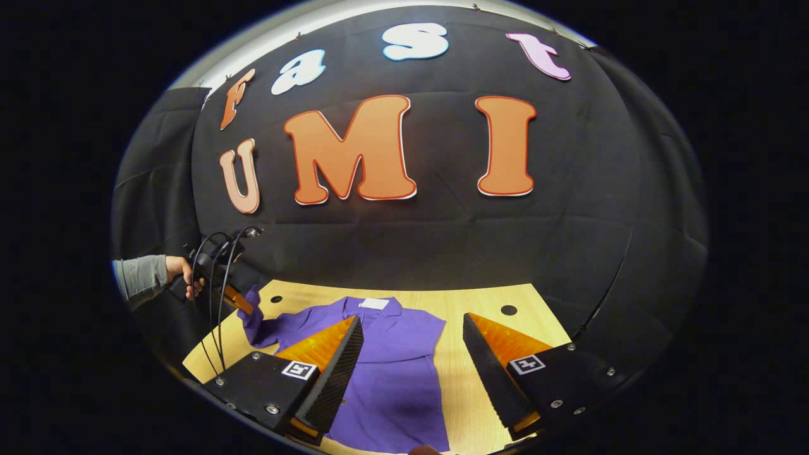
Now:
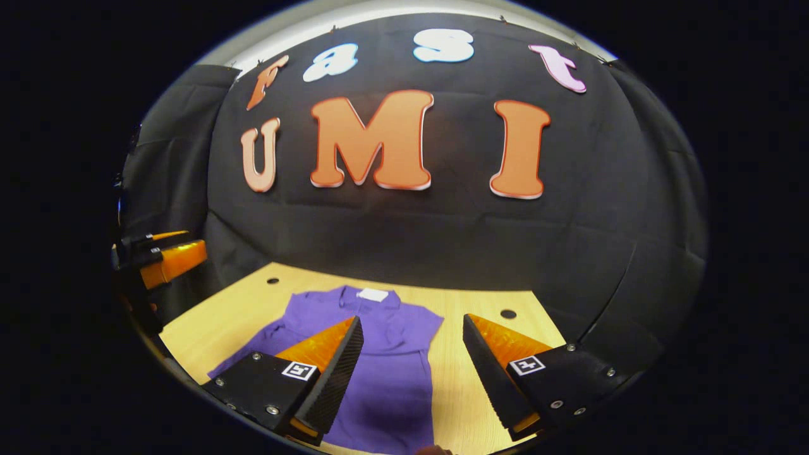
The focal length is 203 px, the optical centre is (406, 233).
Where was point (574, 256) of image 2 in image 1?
[570, 247]
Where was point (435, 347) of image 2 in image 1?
[440, 351]
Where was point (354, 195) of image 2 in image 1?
[341, 210]
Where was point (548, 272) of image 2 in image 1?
[545, 264]
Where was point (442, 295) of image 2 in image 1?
[441, 297]
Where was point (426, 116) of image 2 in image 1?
[404, 121]
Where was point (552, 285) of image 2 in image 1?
[551, 276]
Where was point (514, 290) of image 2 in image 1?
[513, 285]
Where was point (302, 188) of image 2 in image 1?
[288, 207]
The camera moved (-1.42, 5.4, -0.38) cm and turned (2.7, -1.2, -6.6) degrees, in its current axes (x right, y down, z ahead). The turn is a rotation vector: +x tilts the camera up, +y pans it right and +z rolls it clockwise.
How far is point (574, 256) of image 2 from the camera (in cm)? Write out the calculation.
Same point in image 1: (570, 247)
Lens distortion: too large to triangulate
Depth ≈ 51.5 cm
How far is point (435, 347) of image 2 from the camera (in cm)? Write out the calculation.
Same point in image 1: (440, 351)
Lens distortion: too large to triangulate
Depth ≈ 40.1 cm
